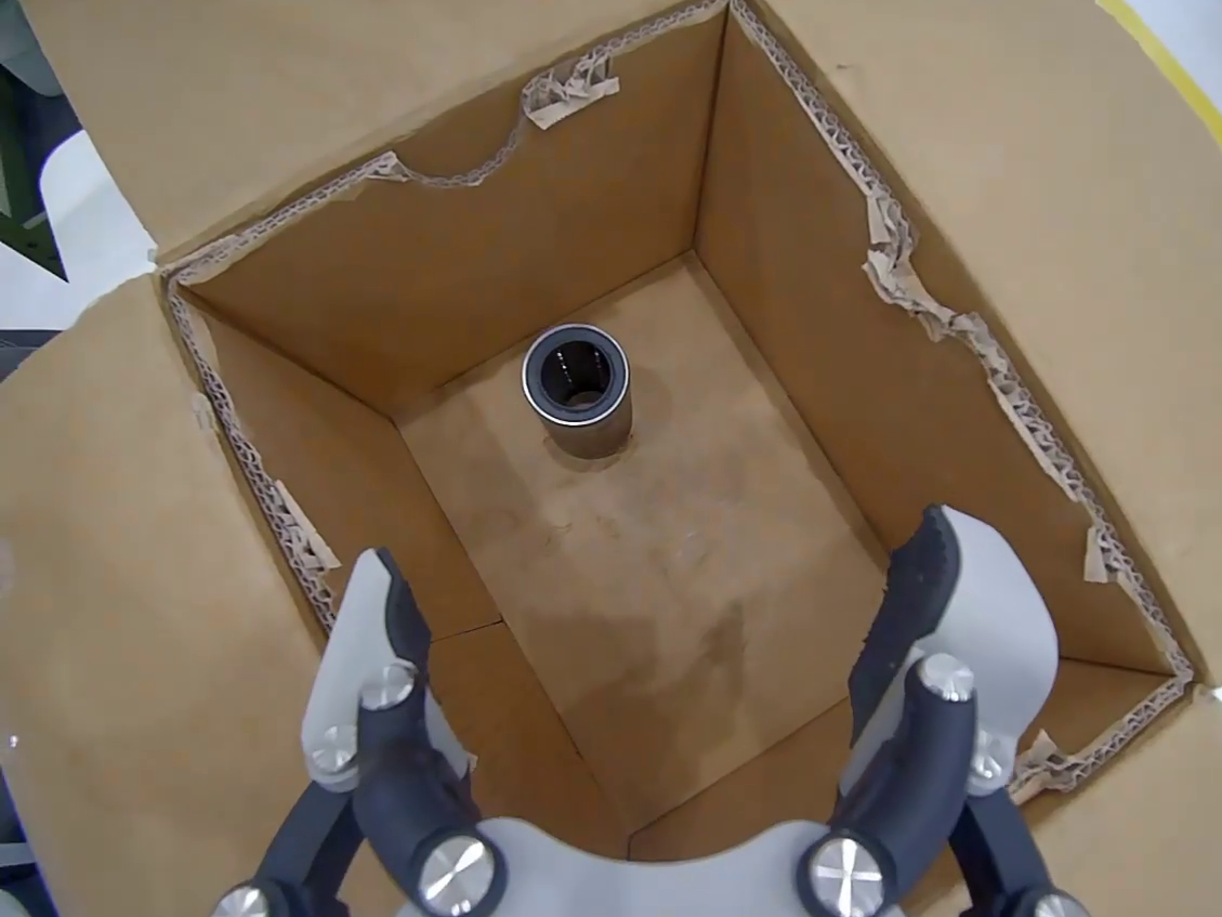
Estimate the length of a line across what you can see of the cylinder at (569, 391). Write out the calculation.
Actual span ≈ 4.8 cm
Endpoints: (525, 395), (628, 388)
Span in the image = √((628 − 525)² + (395 − 388)²) = 103 px
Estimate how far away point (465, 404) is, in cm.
31.1
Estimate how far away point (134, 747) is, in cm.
14.0
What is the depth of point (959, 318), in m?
0.172
